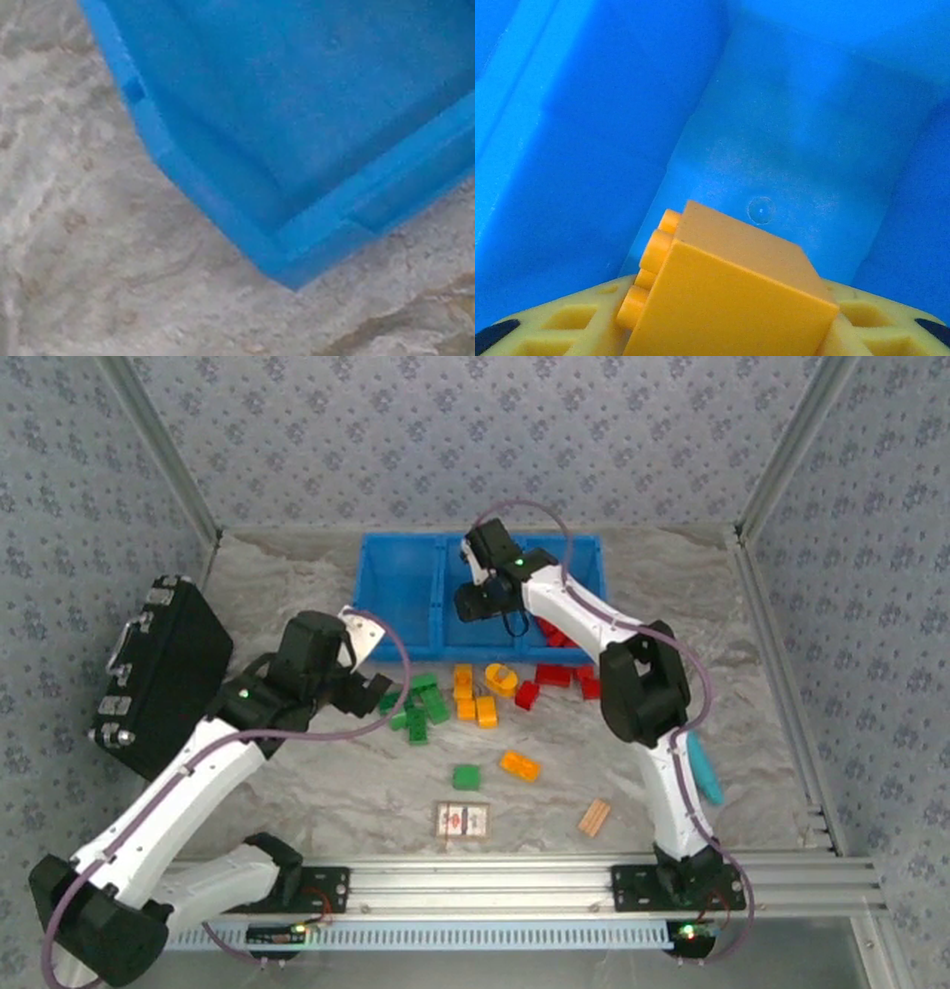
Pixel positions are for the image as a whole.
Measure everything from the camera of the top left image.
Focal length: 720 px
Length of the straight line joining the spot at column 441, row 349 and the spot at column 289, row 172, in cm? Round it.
roughly 12 cm
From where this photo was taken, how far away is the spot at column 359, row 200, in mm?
roughly 278 mm
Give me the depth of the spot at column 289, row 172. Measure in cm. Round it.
roughly 36 cm
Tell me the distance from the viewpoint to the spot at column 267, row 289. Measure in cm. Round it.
roughly 35 cm
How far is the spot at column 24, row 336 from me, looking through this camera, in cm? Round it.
roughly 41 cm
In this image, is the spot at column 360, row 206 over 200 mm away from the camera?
yes
